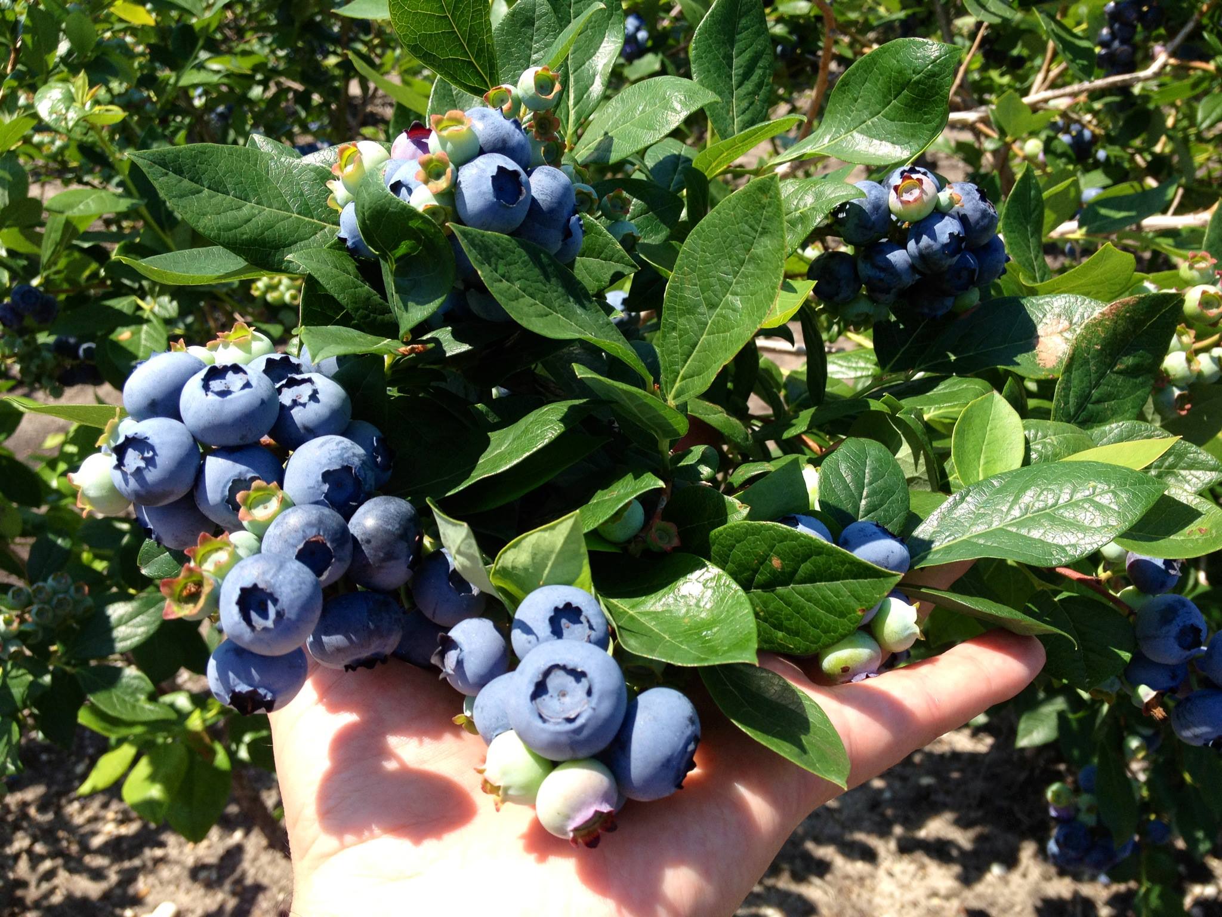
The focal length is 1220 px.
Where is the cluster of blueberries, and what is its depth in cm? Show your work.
Location: (480, 181)
Opposite edges: (332, 186), (593, 188)
Span in pixels = √((593 − 332)² + (188 − 186)²) = 261 px
Real span ≈ 4.2 cm
Distance from the camera = focal length × real span ÷ span in pixels = 1220 × 4.2 ÷ 261 = 19.6 cm
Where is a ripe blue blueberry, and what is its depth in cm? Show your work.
Location: (567, 699)
Opposite edges: (545, 757), (589, 643)
Span in pixels = √((589 − 545)² + (757 − 643)²) = 122 px
Real span ≈ 1.7 cm
Distance from the camera = focal length × real span ÷ span in pixels = 1220 × 1.7 ÷ 122 = 17.0 cm
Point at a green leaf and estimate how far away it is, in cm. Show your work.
Location: (1035, 514)
Opposite edges: (908, 541), (1165, 487)
Span in pixels = √((1165 − 908)² + (541 − 487)²) = 263 px
Real span ≈ 4.4 cm
Distance from the camera = focal length × real span ÷ span in pixels = 1220 × 4.4 ÷ 263 = 20.4 cm
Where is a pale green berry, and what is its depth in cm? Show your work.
Location: (514, 771)
Opposite edges: (497, 735), (528, 805)
Span in pixels = √((528 − 497)² + (805 − 735)²) = 77 px
Real span ≈ 1.1 cm
Distance from the camera = focal length × real span ÷ span in pixels = 1220 × 1.1 ÷ 77 = 17.4 cm
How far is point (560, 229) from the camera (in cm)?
20.0
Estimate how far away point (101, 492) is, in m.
0.192
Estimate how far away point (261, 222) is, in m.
0.204
